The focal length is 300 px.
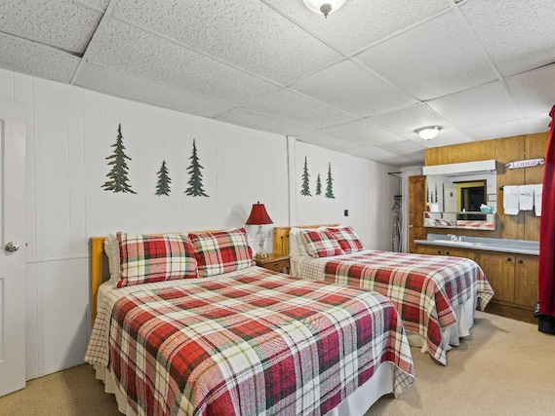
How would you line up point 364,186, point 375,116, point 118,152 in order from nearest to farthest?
point 118,152 → point 375,116 → point 364,186

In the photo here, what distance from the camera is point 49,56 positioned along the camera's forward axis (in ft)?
6.82

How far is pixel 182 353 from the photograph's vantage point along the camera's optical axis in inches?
49.2

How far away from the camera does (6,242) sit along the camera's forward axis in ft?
7.09

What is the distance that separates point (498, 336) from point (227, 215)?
10.3ft

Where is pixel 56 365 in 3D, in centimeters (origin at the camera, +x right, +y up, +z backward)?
(-177, -127, -244)

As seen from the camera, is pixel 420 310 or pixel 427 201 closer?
pixel 420 310

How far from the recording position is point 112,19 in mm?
1661

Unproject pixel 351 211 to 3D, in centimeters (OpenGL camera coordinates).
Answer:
(138, -7, -541)

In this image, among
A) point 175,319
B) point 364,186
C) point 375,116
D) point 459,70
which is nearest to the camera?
point 175,319

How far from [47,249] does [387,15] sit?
9.52 feet

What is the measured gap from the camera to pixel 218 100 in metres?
2.84

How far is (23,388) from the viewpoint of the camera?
2.20 meters

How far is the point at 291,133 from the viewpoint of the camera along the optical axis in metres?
4.06

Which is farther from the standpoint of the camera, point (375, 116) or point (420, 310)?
point (375, 116)

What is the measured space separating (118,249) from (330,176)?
136 inches

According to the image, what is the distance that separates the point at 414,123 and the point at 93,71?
3256 mm

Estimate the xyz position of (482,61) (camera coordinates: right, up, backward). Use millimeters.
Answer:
(1467, 1047, -2062)

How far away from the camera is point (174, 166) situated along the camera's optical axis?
3103 mm

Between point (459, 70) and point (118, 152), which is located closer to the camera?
point (459, 70)

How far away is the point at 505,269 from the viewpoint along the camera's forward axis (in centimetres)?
354

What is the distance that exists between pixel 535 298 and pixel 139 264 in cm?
419

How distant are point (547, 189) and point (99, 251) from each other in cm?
430
